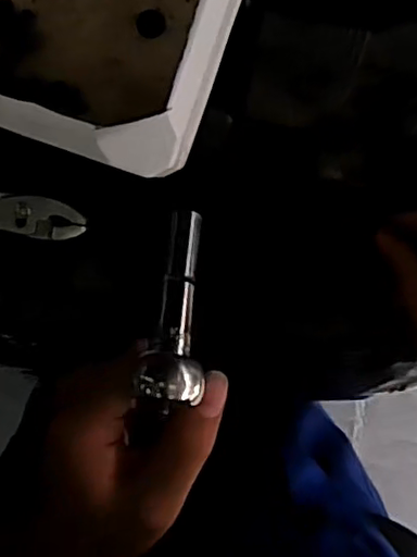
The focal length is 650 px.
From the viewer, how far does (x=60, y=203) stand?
452 mm

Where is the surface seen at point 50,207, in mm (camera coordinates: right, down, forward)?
(-111, -50, 453)

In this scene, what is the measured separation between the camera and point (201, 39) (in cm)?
33.0

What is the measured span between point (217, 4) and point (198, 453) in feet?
0.72

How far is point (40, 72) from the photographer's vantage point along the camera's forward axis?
428mm

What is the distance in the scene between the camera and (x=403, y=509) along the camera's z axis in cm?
138.2

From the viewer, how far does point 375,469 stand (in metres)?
1.38

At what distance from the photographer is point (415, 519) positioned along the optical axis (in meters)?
1.38

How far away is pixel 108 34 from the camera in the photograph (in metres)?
0.43

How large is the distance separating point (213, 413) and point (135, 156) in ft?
0.46

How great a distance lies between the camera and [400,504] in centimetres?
138.1

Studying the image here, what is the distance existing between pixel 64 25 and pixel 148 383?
28.6cm

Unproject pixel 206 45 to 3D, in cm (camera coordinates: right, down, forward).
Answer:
(-0.1, -12.4, 33.3)

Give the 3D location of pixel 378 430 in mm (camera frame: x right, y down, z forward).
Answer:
(333, 289, 1380)

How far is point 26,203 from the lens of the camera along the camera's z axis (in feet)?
1.49
